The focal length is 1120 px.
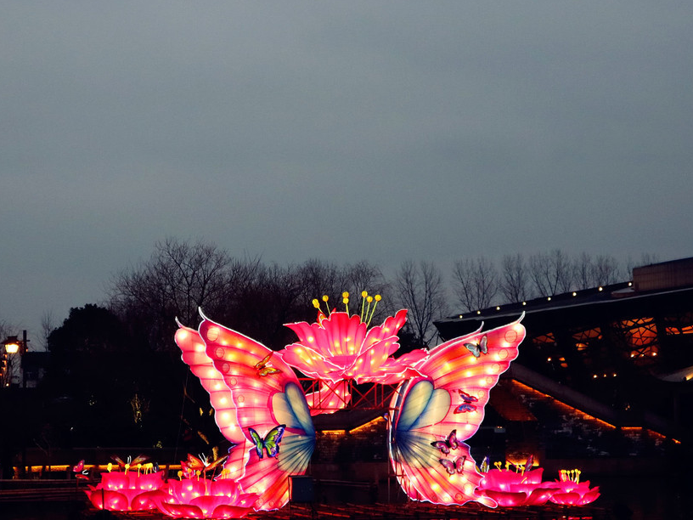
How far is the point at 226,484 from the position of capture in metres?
27.2

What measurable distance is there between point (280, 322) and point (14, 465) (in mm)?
15886

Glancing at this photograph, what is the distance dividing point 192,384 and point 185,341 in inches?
960

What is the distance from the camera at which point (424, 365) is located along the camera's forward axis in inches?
1164

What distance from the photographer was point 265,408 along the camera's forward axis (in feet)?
90.9

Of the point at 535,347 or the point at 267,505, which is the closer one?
the point at 267,505

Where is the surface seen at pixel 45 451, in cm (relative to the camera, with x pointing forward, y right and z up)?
(4492, -1211, -771)

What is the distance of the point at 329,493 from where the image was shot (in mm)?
42079

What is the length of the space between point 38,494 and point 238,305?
68.2ft

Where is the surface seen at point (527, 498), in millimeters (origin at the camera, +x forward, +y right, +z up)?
(29427, 4704, -6186)

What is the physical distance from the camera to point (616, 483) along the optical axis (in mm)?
44786

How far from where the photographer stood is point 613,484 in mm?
43897

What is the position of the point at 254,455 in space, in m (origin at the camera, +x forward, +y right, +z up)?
(27.49, -2.26, -4.77)

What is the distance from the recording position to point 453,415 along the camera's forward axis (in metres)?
29.4

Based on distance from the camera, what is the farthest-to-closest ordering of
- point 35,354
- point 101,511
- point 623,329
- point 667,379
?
point 35,354
point 623,329
point 667,379
point 101,511

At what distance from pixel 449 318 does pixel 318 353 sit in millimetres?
41184

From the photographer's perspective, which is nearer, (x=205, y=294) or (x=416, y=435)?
(x=416, y=435)

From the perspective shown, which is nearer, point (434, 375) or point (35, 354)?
point (434, 375)

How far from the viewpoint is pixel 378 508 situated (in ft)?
95.9

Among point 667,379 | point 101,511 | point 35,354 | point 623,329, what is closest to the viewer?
point 101,511

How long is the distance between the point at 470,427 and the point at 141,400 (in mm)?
28064

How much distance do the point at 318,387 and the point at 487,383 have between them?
5.52 m

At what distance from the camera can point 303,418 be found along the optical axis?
28.4 m
